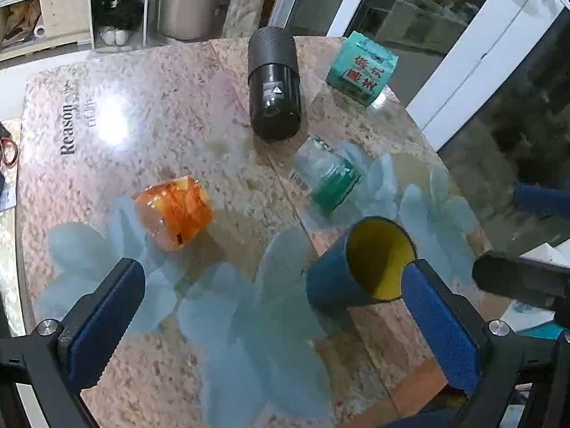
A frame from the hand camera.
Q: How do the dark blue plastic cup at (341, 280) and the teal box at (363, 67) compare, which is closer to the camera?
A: the dark blue plastic cup
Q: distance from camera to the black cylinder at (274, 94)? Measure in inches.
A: 14.8 inches
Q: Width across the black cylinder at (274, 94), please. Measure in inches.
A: 2.7 inches
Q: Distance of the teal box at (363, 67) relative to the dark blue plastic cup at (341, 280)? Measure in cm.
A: 34.8 centimeters
